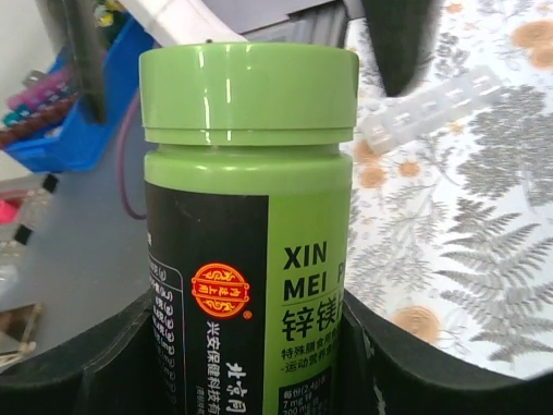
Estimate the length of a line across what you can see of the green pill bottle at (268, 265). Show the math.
Actual size ≈ 4.4 cm
Endpoints: (149, 265), (344, 265)
Size in pixels = 344 - 149 = 195 px
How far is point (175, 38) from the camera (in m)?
0.395
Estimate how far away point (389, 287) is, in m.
0.397
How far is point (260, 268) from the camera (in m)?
0.085
